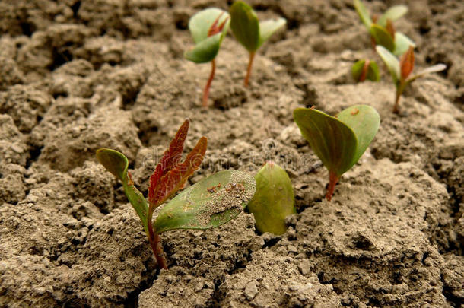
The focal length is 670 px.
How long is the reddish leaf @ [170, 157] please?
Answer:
0.7 in
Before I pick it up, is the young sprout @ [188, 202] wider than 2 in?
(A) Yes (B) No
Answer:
(B)
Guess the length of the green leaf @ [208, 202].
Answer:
0.9 in
